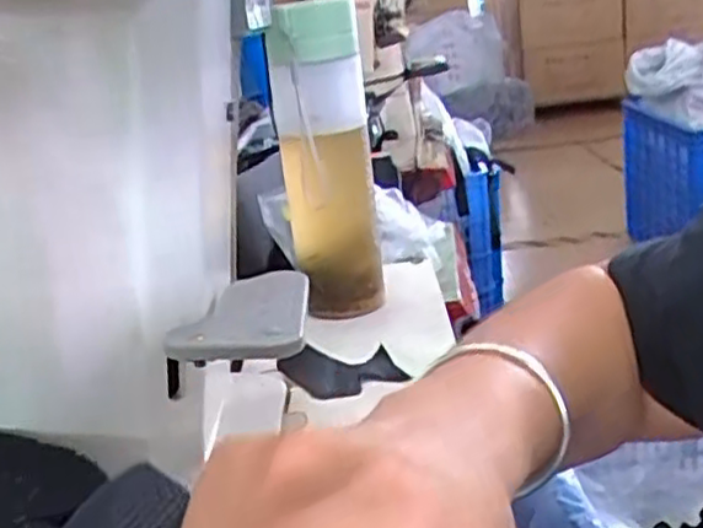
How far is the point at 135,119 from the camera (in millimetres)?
414

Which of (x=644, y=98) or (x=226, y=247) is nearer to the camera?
(x=226, y=247)

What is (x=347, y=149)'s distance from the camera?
2.080ft

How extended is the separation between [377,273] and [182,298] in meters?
0.270

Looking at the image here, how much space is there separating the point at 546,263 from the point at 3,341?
242.6 centimetres

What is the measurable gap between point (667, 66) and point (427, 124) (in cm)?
114.3

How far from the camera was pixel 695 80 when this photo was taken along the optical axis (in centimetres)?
233.2

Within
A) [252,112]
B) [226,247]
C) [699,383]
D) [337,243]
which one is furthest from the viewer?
[252,112]

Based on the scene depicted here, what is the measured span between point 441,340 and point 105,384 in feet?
0.895

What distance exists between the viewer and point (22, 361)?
415mm

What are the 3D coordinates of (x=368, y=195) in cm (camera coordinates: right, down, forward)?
(1.3, -5.4, 66.5)

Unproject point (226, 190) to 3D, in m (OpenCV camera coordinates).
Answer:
(-0.079, -0.046, 0.531)

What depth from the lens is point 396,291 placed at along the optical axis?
71.5 centimetres

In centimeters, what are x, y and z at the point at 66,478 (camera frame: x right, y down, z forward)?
(-13.5, 10.2, 39.0)

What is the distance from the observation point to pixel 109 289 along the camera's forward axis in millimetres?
410

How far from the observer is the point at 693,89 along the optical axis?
2312mm

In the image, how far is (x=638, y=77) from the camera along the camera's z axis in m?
2.422

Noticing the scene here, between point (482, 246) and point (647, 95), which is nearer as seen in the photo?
point (482, 246)

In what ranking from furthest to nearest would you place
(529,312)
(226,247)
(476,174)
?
(476,174) > (226,247) > (529,312)

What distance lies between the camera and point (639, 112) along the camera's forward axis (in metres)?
2.447

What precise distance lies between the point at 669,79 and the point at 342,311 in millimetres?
1986
